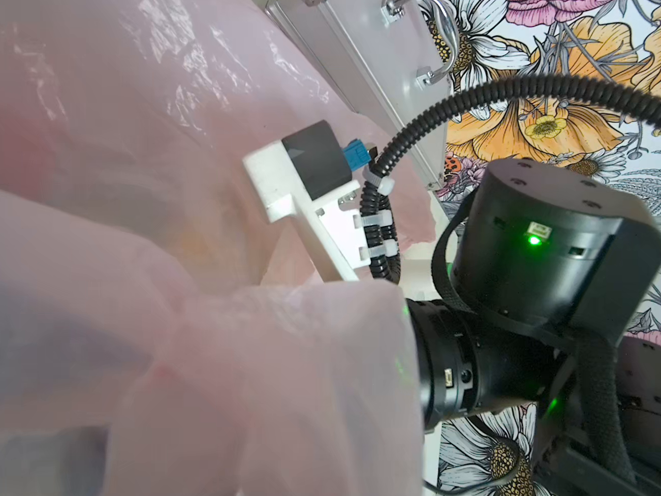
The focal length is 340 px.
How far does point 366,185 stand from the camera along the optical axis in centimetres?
16.4

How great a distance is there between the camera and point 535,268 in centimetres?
14.1

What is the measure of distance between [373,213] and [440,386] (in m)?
0.078

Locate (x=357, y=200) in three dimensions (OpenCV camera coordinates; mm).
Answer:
(13, -22, 165)

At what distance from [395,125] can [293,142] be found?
182 millimetres

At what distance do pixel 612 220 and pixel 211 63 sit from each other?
224mm

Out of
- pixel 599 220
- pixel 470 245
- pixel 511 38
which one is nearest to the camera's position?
pixel 599 220

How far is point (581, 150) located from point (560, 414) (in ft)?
2.354

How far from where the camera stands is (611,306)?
5.50 inches

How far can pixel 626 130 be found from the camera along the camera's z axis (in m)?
0.618

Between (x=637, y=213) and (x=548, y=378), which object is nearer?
(x=637, y=213)

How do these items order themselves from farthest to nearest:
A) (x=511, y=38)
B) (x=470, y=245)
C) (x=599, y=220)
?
1. (x=511, y=38)
2. (x=470, y=245)
3. (x=599, y=220)

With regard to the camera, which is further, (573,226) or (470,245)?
(470,245)

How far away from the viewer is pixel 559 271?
0.451ft

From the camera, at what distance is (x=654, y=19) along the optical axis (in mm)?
448

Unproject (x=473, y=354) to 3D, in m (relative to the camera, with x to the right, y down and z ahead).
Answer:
(0.066, 0.045, 0.160)

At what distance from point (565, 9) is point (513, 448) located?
0.790 metres

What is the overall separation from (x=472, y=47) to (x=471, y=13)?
5.5 centimetres

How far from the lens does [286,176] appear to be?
0.159m

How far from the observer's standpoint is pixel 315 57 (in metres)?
0.261

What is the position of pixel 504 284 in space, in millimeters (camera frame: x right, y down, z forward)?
(77, 15, 152)

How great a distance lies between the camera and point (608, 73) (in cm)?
52.8

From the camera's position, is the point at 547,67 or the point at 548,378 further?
the point at 547,67
